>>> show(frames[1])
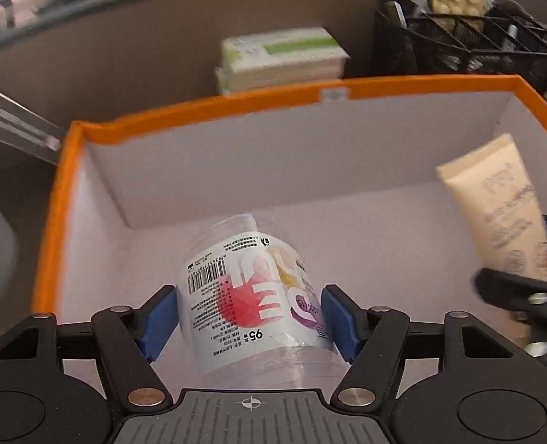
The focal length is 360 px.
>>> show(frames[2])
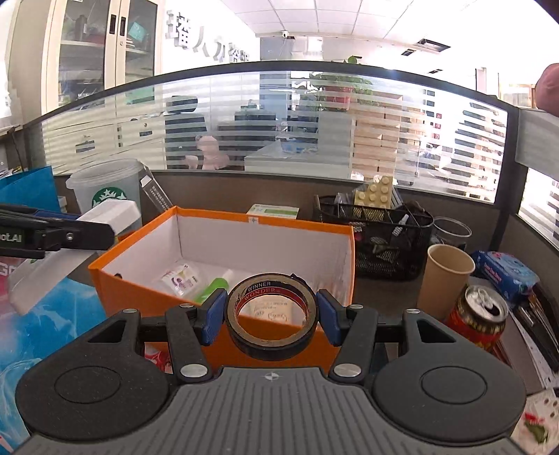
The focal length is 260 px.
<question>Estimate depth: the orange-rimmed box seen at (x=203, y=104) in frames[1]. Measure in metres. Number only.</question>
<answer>0.172</answer>
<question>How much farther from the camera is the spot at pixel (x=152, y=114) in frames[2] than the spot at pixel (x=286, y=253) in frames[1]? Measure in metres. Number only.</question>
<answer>0.368</answer>
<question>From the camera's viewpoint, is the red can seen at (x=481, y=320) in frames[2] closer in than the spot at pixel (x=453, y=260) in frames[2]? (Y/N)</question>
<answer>Y.</answer>
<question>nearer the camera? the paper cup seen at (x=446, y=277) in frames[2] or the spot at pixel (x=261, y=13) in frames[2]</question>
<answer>paper cup seen at (x=446, y=277) in frames[2]</answer>
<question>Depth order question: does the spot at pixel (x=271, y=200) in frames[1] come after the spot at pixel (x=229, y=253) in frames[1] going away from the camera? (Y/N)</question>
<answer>Y.</answer>
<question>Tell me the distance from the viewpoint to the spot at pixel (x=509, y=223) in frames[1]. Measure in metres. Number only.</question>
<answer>0.145</answer>
